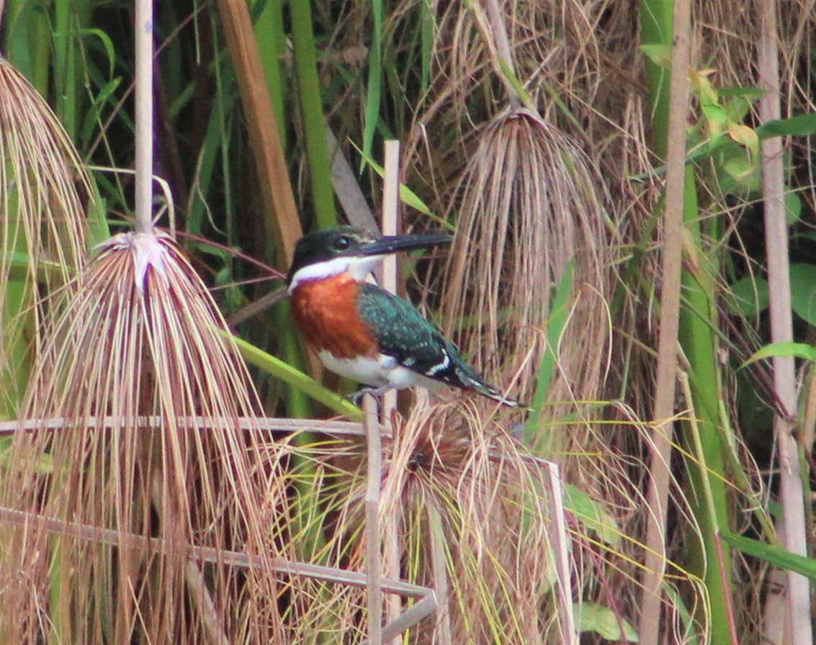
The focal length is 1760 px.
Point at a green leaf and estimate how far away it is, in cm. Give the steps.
Location: (296, 379)
Opposite edges: (222, 332), (361, 417)
Apparent size = √((361 - 222)² + (417 - 332)²) = 163 px
Real size ≈ 10.2 cm
Depth = focal length · real size / apparent size = 1760 · 10.2 / 163 = 110.1 cm
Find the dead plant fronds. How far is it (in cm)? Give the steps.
Location: (529, 257)
Opposite edges: (517, 110), (552, 399)
Apparent size = √((552 - 517)² + (399 - 110)²) = 291 px
Real size ≈ 20.0 cm
Depth = focal length · real size / apparent size = 1760 · 20.0 / 291 = 121.0 cm
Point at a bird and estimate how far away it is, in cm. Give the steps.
Location: (371, 315)
Opposite edges: (296, 244), (516, 407)
Apparent size = √((516 - 296)² + (407 - 244)²) = 274 px
Real size ≈ 21.1 cm
Depth = focal length · real size / apparent size = 1760 · 21.1 / 274 = 135.5 cm
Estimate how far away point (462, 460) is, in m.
1.083
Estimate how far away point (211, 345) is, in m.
0.963
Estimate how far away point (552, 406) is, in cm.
121.0
